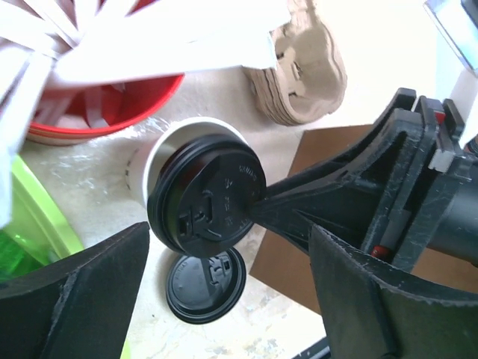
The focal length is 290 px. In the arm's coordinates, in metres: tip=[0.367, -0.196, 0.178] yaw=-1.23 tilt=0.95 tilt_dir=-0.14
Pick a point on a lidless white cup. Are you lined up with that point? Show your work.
Lidless white cup: pixel (146, 162)
Spot straight below the gripper: (194, 218)
Error right in the image ~ -0.023 m
Error up in the image ~ 0.035 m
Image right, in the arm's axes = (cos(yaw), sin(yaw)) = (cos(-1.23), sin(-1.23)) = (0.334, -0.942)
Image up, in the arm's axes = (-sin(yaw), cos(yaw)) = (0.942, 0.334)
Move = error right * image right + error up * image up = -0.023 * (0.334, -0.942) + 0.035 * (0.942, 0.334) = (0.025, 0.033) m
Target = tip + move = (0.367, -0.196) + (0.025, 0.033) = (0.392, -0.163) m
Distance to move = sqrt(0.025**2 + 0.033**2) = 0.041 m
Lined up (within 0.02 m)? 0.041 >= 0.02, so no
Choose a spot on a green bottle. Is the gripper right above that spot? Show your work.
Green bottle: pixel (17, 263)
Spot straight below the gripper: (194, 218)
Error right in the image ~ -0.094 m
Error up in the image ~ -0.036 m
Image right, in the arm's axes = (cos(yaw), sin(yaw)) = (cos(-1.23), sin(-1.23)) = (0.334, -0.942)
Image up, in the arm's axes = (-sin(yaw), cos(yaw)) = (0.942, 0.334)
Move = error right * image right + error up * image up = -0.094 * (0.334, -0.942) + (-0.036) * (0.942, 0.334) = (-0.065, 0.077) m
Target = tip + move = (0.367, -0.196) + (-0.065, 0.077) = (0.302, -0.119) m
Distance to move = sqrt((-0.065)**2 + 0.077**2) = 0.101 m
Lined up (within 0.02 m)? 0.101 >= 0.02, so no
